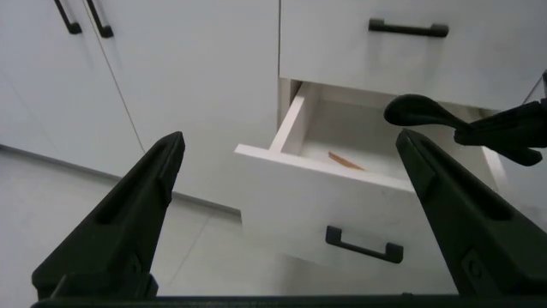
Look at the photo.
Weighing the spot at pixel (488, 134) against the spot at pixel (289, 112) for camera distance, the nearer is the spot at pixel (488, 134).
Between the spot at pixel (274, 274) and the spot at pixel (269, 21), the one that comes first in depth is the spot at pixel (269, 21).
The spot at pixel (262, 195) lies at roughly 39.3 cm from the camera.
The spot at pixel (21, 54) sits 65.6 cm from the camera.
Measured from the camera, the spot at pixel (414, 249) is 37.0 cm away.
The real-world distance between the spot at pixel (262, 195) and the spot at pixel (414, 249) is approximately 21.4 cm.
